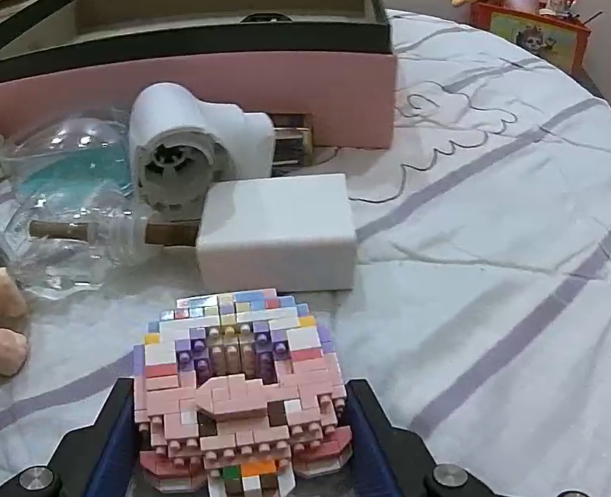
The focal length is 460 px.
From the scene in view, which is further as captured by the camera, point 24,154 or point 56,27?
point 56,27

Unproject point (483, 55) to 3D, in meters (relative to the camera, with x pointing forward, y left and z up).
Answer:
(0.295, -0.133, 0.140)

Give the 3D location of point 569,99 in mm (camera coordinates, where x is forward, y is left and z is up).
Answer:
(254, -176, 98)

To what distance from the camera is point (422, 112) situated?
23.1cm

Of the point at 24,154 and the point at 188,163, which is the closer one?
the point at 188,163

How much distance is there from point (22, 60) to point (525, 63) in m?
0.324

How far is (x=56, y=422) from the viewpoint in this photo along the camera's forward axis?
0.110 metres

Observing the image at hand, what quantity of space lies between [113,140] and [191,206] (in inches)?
2.71

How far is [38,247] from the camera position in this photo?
0.156 m

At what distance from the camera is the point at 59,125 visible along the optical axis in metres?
0.198

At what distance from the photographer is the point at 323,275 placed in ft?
0.472

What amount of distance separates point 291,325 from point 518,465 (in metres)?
0.072

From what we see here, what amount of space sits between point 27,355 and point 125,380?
0.050m

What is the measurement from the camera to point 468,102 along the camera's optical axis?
0.240m

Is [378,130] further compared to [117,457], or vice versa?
[378,130]

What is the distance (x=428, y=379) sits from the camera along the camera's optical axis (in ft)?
0.400

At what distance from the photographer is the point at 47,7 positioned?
1.047ft

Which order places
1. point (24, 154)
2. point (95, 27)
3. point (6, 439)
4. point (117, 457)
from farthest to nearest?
point (95, 27)
point (24, 154)
point (6, 439)
point (117, 457)

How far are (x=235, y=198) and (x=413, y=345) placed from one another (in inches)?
2.94

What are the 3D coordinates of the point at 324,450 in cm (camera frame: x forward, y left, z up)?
(9.7, -0.5, -4.5)

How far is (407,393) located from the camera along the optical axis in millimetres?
119

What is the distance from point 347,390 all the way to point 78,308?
0.095m

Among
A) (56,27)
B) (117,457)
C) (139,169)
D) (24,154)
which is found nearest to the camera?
(117,457)
